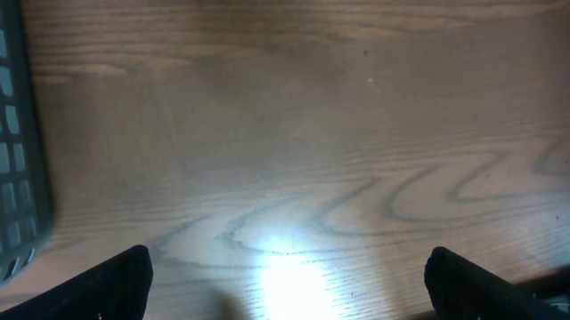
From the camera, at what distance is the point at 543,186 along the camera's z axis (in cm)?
40.8

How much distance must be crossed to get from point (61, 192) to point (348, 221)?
34.3 cm

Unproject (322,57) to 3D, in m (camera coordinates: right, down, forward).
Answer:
(0.045, -0.130, 0.360)

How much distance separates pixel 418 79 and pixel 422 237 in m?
0.211

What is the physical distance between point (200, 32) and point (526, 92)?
444 mm

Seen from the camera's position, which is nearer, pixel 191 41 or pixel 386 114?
pixel 191 41

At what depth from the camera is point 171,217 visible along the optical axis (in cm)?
34.4

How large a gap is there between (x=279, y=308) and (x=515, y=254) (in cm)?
34.0

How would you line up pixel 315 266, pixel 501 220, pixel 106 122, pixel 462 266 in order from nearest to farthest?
pixel 462 266 → pixel 106 122 → pixel 315 266 → pixel 501 220

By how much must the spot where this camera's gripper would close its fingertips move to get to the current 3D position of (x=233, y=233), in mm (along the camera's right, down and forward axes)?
(-64, 54, 259)

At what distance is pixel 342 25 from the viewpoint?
0.362 meters

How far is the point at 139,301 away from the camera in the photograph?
8.9cm

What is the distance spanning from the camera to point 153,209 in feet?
1.118

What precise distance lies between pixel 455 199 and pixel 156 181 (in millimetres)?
388

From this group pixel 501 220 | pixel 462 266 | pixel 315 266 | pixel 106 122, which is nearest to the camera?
pixel 462 266

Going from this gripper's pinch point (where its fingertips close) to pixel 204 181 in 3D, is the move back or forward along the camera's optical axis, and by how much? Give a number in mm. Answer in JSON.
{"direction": "forward", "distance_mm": 252}

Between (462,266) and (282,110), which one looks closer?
(462,266)

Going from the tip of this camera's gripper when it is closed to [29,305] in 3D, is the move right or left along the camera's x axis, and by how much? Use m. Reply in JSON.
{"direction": "left", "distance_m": 0.052}

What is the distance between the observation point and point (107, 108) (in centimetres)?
33.0

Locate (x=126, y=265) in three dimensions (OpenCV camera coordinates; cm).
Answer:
(-4.6, 3.0, 8.2)

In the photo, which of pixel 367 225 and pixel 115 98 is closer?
pixel 115 98

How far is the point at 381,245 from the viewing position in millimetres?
379

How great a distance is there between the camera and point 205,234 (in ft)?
1.147

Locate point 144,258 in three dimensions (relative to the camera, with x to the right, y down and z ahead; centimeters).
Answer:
(-4.7, 3.2, 9.4)

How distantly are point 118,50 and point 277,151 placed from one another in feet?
0.714

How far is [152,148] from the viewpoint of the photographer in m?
0.338

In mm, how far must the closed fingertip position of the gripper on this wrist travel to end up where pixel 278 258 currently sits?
281
